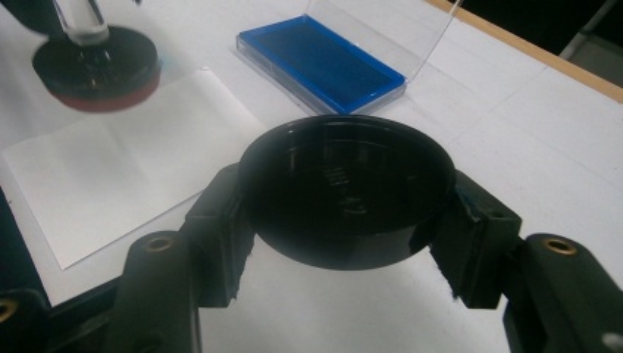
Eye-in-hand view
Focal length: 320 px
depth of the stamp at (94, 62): 0.14 m
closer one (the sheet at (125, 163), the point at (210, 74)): The sheet at (125, 163)
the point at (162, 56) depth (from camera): 0.28 m
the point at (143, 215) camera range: 0.18 m
